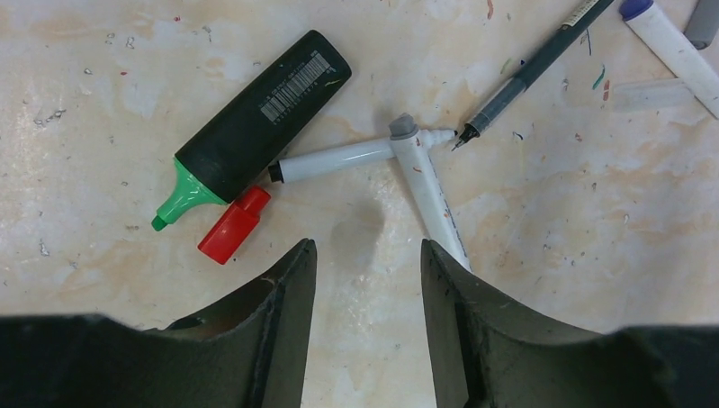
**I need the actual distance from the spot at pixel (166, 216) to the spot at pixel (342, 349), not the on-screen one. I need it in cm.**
It comes to 10 cm.

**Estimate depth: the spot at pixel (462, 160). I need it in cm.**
It's 18 cm away.

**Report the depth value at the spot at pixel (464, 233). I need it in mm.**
About 191 mm.

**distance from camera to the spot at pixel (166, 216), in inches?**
Somewhere near 6 in.

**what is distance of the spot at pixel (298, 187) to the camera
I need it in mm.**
Maybe 171 mm.

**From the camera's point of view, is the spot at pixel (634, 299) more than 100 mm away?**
Yep.

